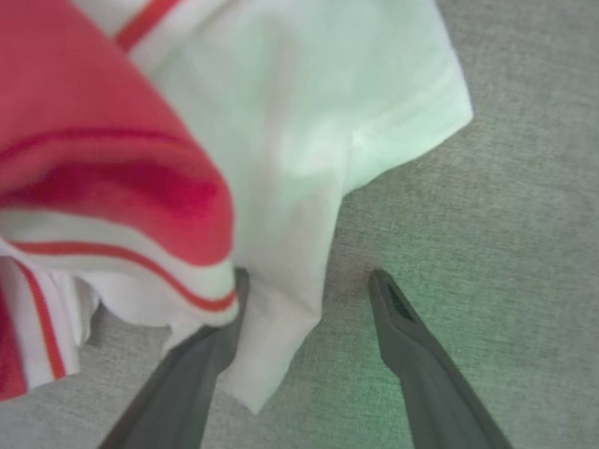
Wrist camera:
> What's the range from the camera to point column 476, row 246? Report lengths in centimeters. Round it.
Approx. 10 centimeters
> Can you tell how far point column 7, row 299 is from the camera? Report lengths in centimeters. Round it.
Approx. 9 centimeters
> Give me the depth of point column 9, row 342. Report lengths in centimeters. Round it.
Approx. 9 centimeters
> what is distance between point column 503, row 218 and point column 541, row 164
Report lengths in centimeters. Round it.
Approx. 2 centimeters
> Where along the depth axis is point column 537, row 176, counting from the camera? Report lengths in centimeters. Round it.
Approx. 10 centimeters
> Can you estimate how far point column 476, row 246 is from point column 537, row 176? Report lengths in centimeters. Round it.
Approx. 3 centimeters
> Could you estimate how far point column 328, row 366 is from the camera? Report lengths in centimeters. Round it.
Approx. 11 centimeters
